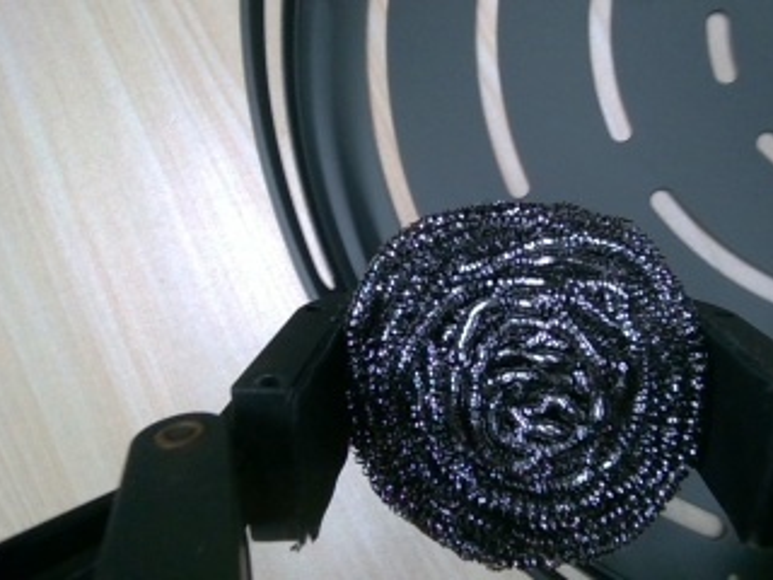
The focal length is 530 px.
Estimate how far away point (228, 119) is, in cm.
19.6
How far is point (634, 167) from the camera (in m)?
0.18
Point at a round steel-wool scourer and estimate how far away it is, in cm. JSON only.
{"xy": [525, 332], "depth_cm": 6.5}
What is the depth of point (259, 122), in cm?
19.5
